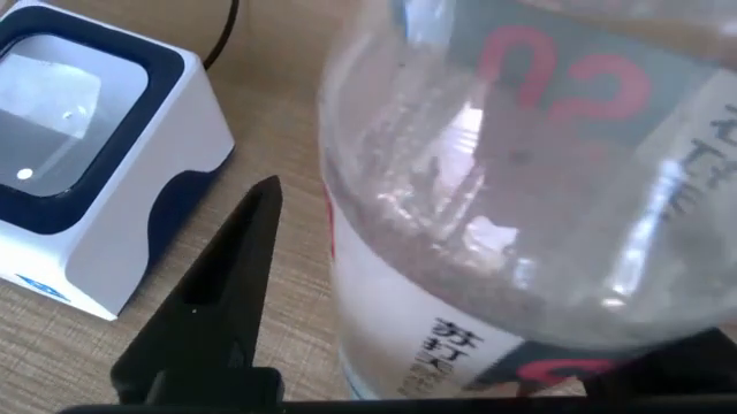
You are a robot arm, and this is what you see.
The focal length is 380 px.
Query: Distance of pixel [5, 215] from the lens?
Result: Its depth is about 5.5 inches.
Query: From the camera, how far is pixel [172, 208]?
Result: Depth: 7.7 inches.
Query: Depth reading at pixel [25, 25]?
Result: Roughly 7.3 inches.
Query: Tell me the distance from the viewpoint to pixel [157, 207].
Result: Estimated at 7.3 inches.
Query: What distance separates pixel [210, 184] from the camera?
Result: Depth: 8.7 inches.
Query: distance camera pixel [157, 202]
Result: It's 7.3 inches away.
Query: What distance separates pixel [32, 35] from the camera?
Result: Maybe 7.3 inches.
